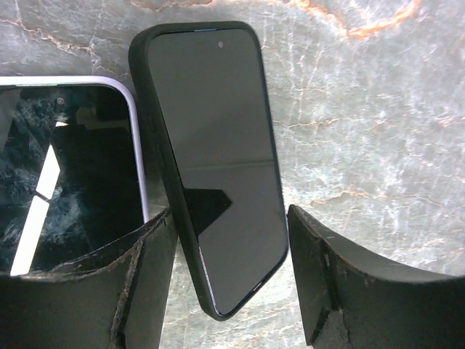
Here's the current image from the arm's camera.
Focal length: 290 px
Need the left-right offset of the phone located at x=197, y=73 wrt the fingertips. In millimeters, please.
17 mm left

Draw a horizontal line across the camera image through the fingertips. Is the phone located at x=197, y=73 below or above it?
above

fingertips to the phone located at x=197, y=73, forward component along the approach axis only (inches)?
about 1.7 in

